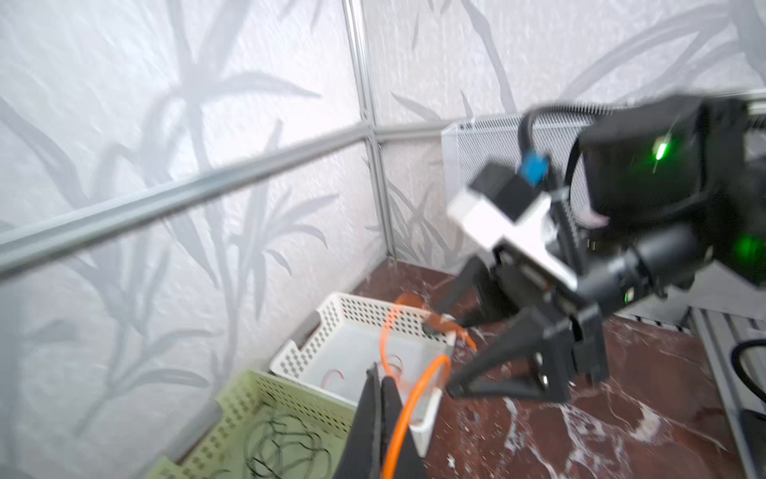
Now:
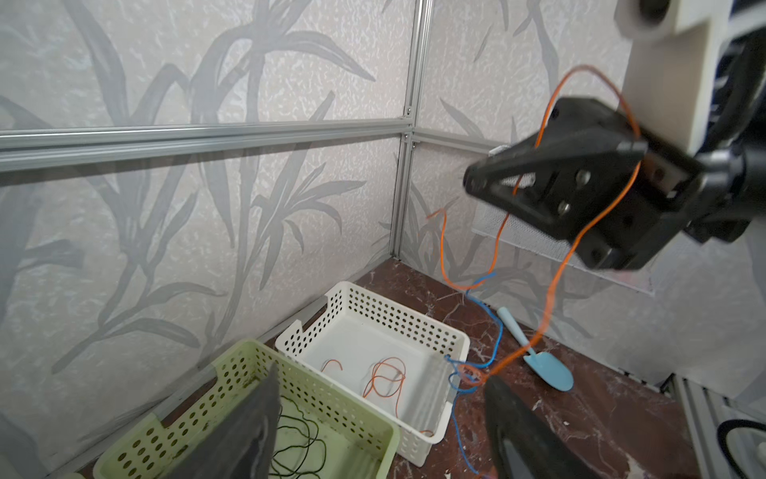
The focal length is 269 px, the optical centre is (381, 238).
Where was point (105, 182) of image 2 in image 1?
[80, 261]
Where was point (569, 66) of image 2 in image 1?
[500, 26]
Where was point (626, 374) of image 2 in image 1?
[638, 318]
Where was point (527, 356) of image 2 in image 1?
hidden
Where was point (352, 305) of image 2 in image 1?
[347, 314]
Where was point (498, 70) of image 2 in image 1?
[436, 50]
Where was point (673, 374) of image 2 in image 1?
[690, 307]
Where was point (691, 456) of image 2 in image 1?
[712, 390]
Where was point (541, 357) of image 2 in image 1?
hidden
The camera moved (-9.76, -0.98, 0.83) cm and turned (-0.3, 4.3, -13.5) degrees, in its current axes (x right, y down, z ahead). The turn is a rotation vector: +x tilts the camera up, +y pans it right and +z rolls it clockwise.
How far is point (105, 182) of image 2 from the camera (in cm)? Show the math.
In image 1: (80, 261)
Lens distortion: small
Corrected for the turn = (80, 261) rotated by (0.3, -4.3, 13.5) degrees = (34, 182)
Parallax in x = 34 - 105 = -71 px
Pixels from centre = 34 - 381 = -347 px
Depth = (focal length × move right - pixels from centre × move ahead) / parallax = (269 × (-9.76) - (-347) × 0.83) / (-71) = (-2625.44 - (-288.01)) / (-71) = -2337.43 / (-71) = 32.9 cm
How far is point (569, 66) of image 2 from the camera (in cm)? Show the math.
In image 1: (500, 26)
Lens distortion: small, but non-square pixels can throw off triangulation
Depth by eye ≈ 53.9 cm
